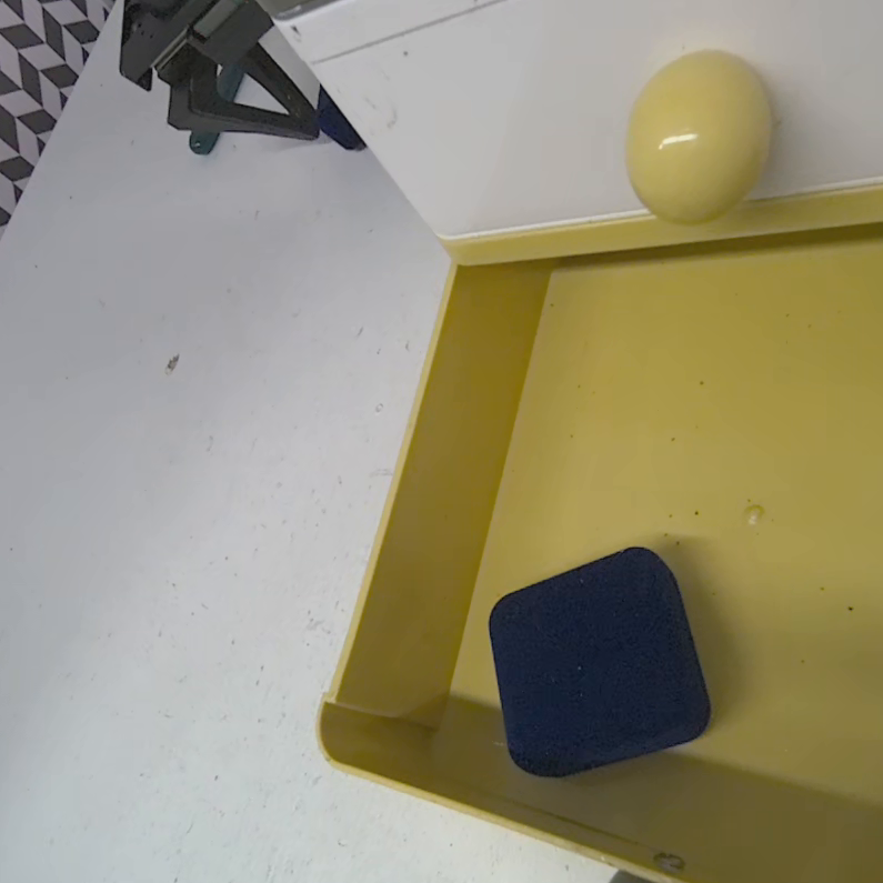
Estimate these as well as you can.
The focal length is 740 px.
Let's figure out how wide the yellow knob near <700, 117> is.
approx. 2.7 centimetres
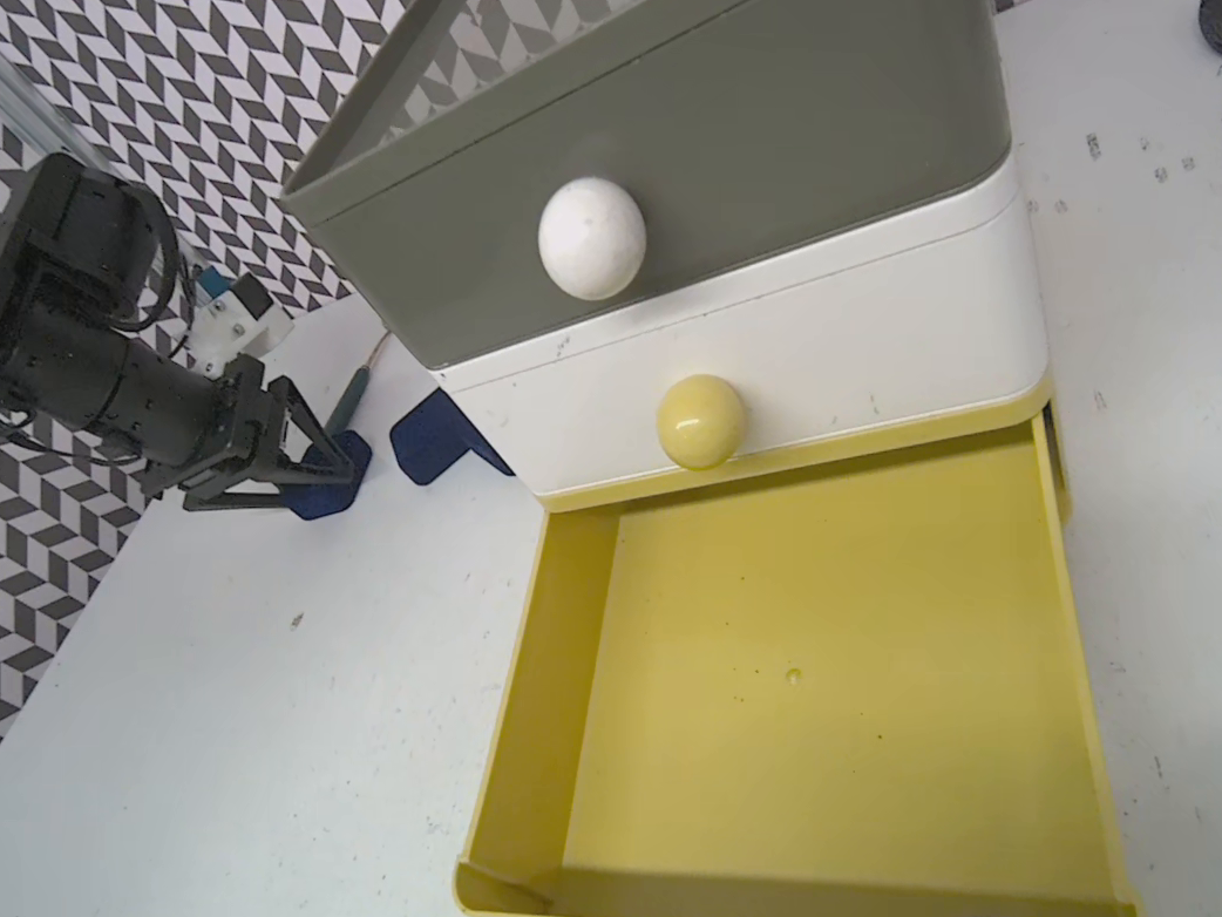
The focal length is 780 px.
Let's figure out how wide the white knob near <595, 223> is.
approx. 2.7 centimetres
